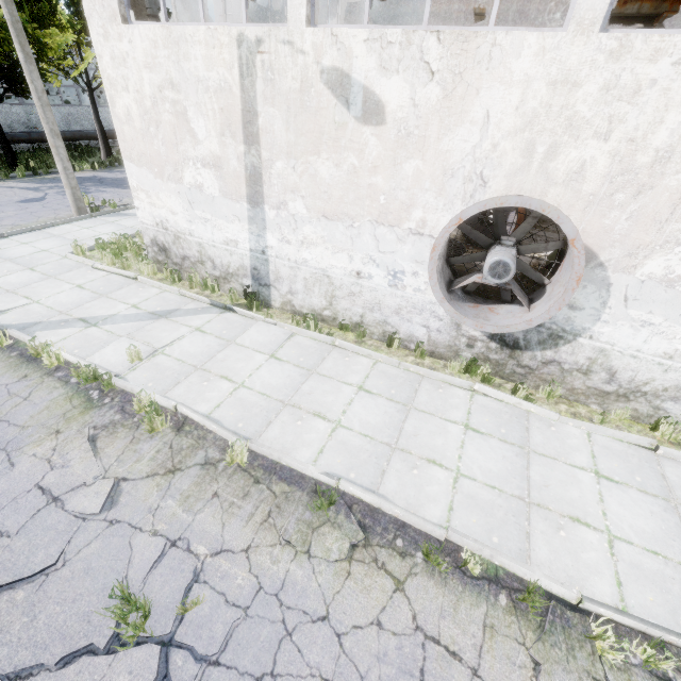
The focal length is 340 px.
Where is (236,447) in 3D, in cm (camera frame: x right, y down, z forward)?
(-150, 154, 491)

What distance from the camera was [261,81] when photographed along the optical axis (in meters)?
6.11

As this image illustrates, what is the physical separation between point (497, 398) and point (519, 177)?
3.87m

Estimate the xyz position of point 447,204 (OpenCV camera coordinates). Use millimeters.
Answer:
(1837, -2330, 5848)

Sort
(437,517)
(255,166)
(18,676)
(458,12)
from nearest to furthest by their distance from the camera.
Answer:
(18,676) → (437,517) → (255,166) → (458,12)

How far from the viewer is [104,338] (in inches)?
283

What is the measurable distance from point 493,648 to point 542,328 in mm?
4831

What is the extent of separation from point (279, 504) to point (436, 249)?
14.8 ft

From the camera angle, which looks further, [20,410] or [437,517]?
[20,410]

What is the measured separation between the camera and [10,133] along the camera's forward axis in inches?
848

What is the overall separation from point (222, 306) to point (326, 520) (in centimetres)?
582

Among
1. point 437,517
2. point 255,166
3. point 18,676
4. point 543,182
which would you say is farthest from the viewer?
point 255,166

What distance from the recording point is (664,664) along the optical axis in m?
3.35

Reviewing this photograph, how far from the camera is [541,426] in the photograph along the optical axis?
6.06 m

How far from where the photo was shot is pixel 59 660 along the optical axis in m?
3.11

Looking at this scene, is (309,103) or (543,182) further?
(309,103)

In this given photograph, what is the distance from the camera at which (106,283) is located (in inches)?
360

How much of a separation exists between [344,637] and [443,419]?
3508mm

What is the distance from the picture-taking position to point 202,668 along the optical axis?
320 centimetres

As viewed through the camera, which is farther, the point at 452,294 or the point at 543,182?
the point at 452,294

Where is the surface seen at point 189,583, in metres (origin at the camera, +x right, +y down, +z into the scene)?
(-1.65, 2.67, 3.74)

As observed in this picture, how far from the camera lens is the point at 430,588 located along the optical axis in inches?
152

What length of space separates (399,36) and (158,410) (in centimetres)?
675
